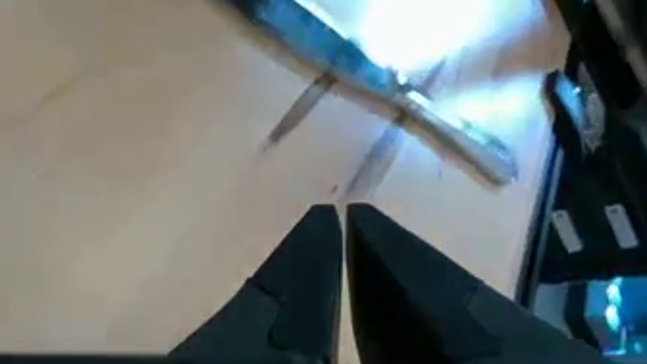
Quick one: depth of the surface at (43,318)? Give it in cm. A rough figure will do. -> 11 cm.
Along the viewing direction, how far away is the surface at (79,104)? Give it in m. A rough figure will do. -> 0.13 m.
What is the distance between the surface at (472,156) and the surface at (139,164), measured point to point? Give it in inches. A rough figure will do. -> 7 in.
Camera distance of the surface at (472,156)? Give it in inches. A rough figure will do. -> 11 in.
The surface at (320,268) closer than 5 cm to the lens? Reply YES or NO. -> NO.
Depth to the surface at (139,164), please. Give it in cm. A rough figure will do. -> 14 cm.
